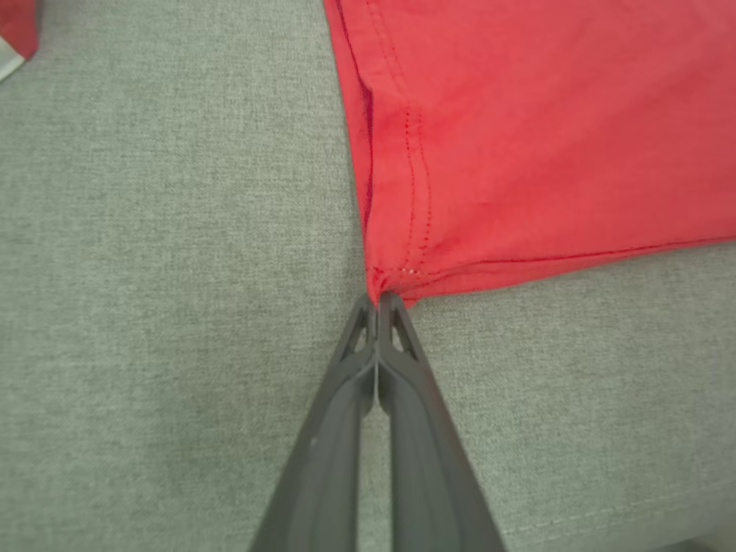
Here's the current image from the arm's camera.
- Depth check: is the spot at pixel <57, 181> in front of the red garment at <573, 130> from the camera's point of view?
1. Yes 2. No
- 1
